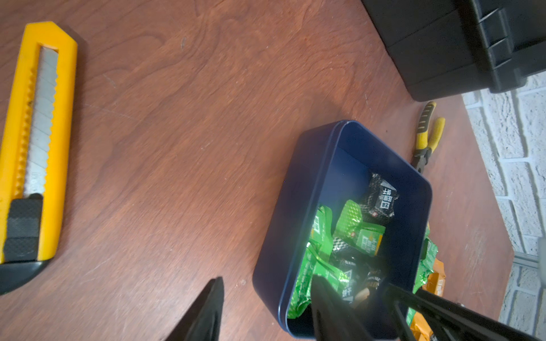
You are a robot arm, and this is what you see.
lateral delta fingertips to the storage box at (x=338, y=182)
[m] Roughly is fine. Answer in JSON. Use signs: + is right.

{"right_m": 0.09}

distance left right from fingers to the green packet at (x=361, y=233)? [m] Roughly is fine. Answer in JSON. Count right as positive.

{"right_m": 0.11}

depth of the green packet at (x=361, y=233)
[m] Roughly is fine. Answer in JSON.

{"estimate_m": 0.23}

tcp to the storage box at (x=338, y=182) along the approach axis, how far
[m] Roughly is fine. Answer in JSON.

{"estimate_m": 0.15}

